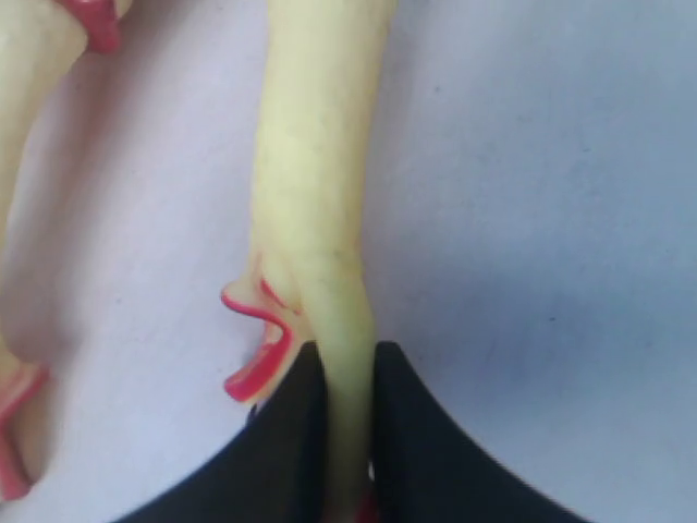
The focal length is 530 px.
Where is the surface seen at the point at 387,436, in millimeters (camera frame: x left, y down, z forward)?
(-6, 29, 79)

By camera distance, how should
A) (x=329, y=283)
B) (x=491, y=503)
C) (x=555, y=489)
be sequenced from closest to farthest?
(x=491, y=503) → (x=329, y=283) → (x=555, y=489)

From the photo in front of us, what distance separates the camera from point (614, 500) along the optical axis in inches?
5.17

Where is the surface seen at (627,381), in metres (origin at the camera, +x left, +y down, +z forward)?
(-0.071, 0.037, 0.137)

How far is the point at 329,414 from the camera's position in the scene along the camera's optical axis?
85 millimetres

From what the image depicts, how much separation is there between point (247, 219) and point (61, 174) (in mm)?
64

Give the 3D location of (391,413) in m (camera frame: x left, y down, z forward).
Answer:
(-0.007, 0.028, 0.086)

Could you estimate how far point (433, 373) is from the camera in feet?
0.468

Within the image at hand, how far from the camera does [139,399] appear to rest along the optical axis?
5.91 inches

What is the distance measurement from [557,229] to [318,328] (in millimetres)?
78

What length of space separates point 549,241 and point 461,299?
2.9 cm

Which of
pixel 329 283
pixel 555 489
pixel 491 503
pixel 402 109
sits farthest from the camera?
pixel 402 109

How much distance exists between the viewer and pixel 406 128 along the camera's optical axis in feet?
0.530

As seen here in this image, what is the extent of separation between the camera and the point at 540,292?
145mm

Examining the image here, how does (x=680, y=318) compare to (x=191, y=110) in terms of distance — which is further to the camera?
(x=191, y=110)

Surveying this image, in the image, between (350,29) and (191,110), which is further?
(191,110)

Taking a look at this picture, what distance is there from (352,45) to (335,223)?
39 mm

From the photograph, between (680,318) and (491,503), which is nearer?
(491,503)

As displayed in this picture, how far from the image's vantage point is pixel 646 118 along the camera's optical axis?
0.154m

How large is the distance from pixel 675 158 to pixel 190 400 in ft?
0.491

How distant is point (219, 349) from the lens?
151 millimetres

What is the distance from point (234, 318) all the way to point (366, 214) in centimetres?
4.8

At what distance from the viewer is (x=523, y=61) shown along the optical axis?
162 millimetres
